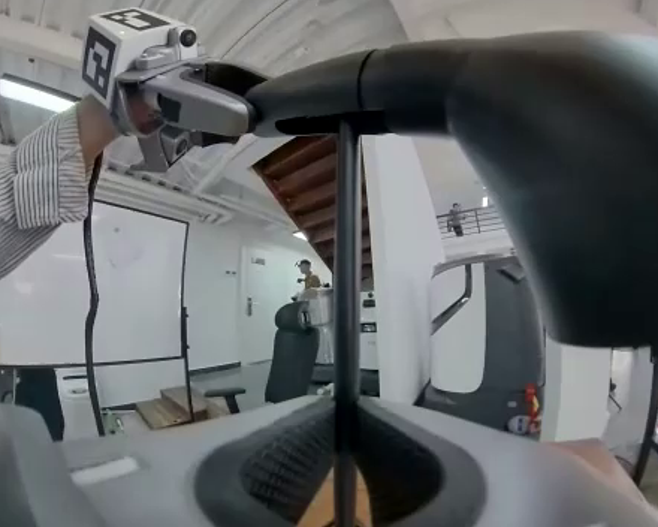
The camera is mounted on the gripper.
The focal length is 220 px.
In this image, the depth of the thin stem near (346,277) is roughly 0.10 meters.
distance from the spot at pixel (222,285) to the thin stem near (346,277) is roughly 3.63 meters
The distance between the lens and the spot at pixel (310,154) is 2.15 meters.
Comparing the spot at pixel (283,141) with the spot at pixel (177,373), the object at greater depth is the spot at pixel (177,373).
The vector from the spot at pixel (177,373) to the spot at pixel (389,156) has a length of 3.57 meters.
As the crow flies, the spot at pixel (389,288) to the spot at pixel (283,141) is 1.61 meters.
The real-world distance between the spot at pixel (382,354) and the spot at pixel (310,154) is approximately 1.92 meters.
